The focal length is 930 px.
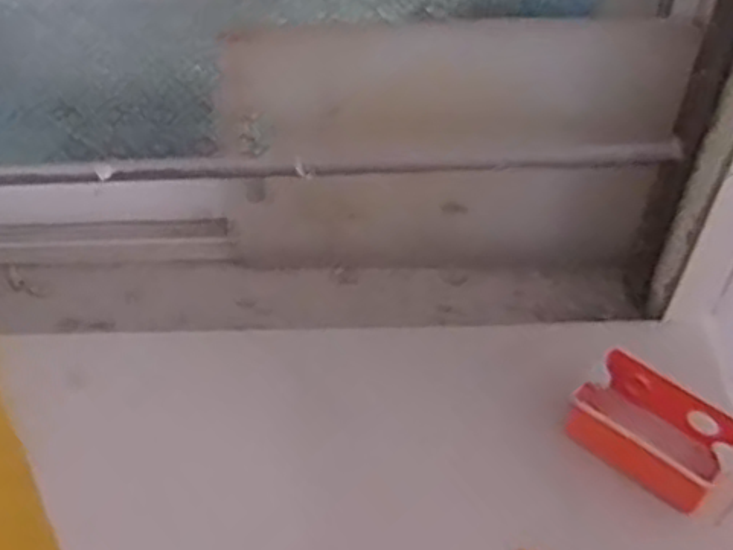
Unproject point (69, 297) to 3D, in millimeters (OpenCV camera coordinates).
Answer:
(-275, 21, 837)

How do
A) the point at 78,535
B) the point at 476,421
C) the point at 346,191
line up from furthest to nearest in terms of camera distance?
1. the point at 346,191
2. the point at 476,421
3. the point at 78,535

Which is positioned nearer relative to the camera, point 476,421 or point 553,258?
point 476,421

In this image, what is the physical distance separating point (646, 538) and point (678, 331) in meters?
0.176

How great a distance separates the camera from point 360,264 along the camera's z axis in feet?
2.827

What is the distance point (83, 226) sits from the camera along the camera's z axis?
876 mm

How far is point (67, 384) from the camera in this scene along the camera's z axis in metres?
0.709

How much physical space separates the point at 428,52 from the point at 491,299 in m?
0.257

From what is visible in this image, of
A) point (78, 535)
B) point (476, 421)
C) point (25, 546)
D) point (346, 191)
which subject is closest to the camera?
point (25, 546)

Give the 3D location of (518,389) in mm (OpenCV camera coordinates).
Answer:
(113, 85, 719)

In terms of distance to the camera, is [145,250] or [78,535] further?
[145,250]

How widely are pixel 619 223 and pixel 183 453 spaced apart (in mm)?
433

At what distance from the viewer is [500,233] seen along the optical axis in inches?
33.15

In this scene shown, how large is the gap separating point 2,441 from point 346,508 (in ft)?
1.429

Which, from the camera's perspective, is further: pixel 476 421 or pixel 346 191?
pixel 346 191

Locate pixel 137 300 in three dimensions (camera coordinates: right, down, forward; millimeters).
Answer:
(-211, 24, 841)

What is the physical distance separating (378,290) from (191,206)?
194 millimetres

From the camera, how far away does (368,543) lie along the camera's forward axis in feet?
2.110

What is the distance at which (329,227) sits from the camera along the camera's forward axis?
0.824 metres

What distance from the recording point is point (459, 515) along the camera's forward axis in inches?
25.95

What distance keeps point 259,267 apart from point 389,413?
236 millimetres

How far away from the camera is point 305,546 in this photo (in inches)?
24.85

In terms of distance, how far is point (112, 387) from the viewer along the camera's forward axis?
70.8cm
